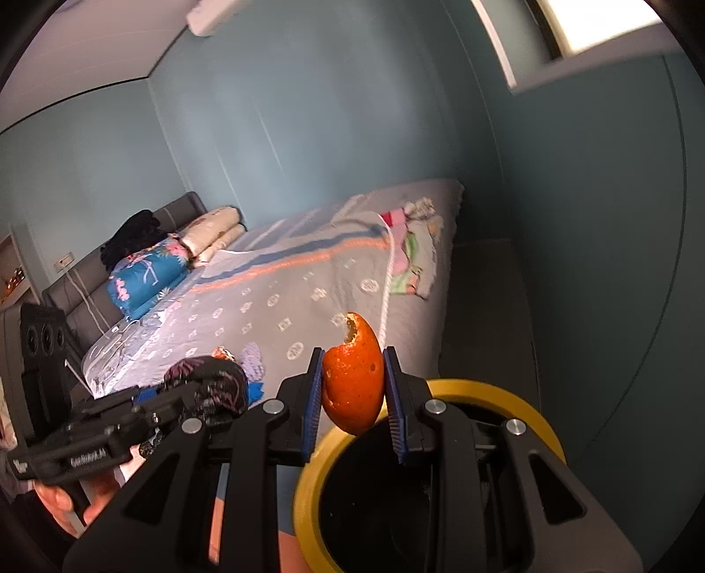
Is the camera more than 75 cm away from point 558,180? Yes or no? No
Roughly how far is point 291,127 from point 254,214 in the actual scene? ~87.0 cm
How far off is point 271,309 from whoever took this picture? ~75.1 cm
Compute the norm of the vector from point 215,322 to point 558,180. ~104.4 cm
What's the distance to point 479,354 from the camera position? ~94.1 cm
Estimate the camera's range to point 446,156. ~140.5 cm
